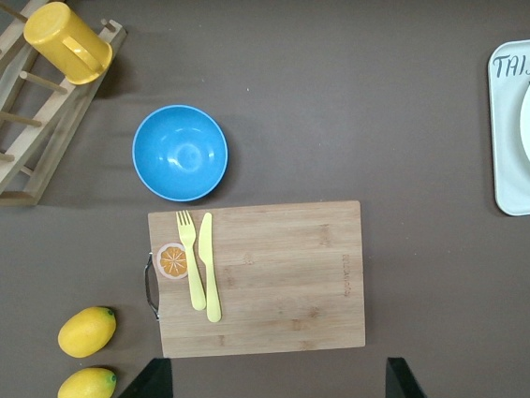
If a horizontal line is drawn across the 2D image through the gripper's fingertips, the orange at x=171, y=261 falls above it.
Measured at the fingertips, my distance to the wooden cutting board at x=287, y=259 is 16.0 in.
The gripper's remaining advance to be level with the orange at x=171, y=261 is 15.8 in.
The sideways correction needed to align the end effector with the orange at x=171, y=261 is 7.7 in left.
